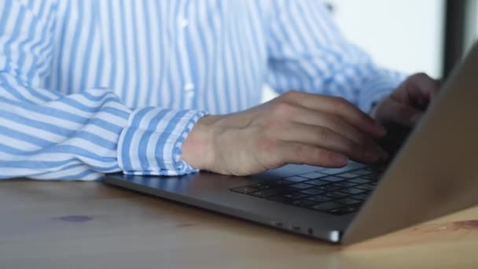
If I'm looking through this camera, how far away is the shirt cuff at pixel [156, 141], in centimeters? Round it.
116 centimeters
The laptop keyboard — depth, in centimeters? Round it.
104 centimeters
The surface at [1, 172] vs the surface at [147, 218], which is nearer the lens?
The surface at [147, 218]
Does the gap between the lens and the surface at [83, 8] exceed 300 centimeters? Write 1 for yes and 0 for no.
0
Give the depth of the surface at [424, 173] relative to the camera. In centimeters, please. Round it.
83 centimeters
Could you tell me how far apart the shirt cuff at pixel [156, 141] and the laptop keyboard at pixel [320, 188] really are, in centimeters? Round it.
21 centimeters
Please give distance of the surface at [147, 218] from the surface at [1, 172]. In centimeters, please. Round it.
24 centimeters
